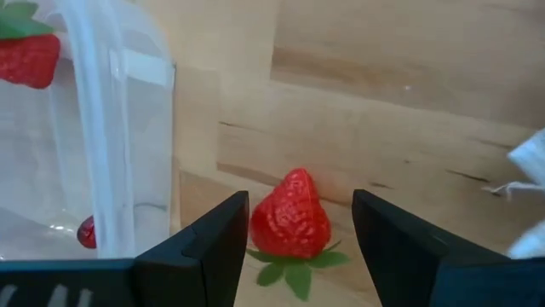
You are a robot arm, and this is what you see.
Question: Which is the more faraway one, pixel (x=189, y=175) or pixel (x=404, y=119)?
Answer: Pixel (x=189, y=175).

Question: Which is the more faraway one, pixel (x=312, y=228) or pixel (x=469, y=38)?
Answer: Pixel (x=312, y=228).

Question: Which is the more faraway one, pixel (x=481, y=140) or pixel (x=211, y=118)?
Answer: Pixel (x=211, y=118).

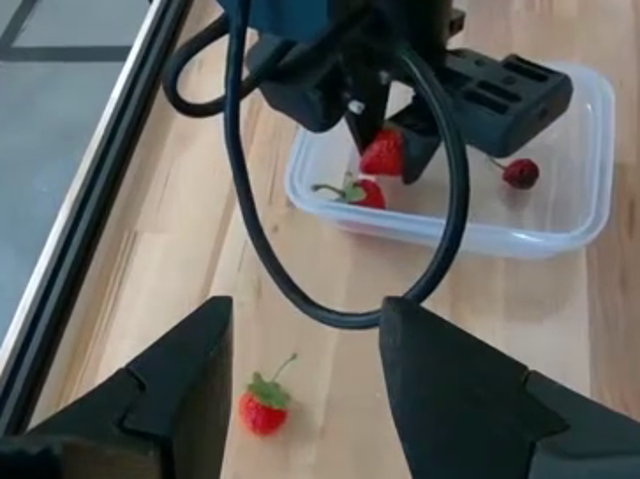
Question: Which is the more faraway one, pixel (x=478, y=173) or pixel (x=193, y=326)?
Answer: Pixel (x=478, y=173).

Question: Which is the more faraway one, pixel (x=120, y=36) or pixel (x=506, y=435)?
Answer: Pixel (x=120, y=36).

Question: Which is the more faraway one, pixel (x=73, y=294) or pixel (x=111, y=120)?
Answer: Pixel (x=111, y=120).

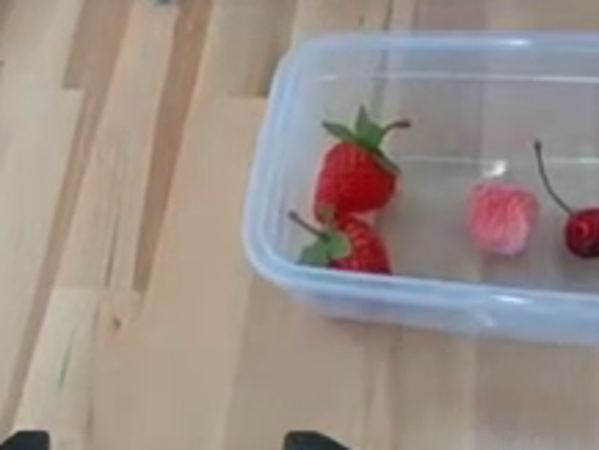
Question: Which is the more faraway one, pixel (x=484, y=418) or pixel (x=216, y=40)?
Answer: Pixel (x=216, y=40).

Question: Which is the more faraway one, pixel (x=197, y=89) or pixel (x=227, y=426)?
Answer: Pixel (x=197, y=89).

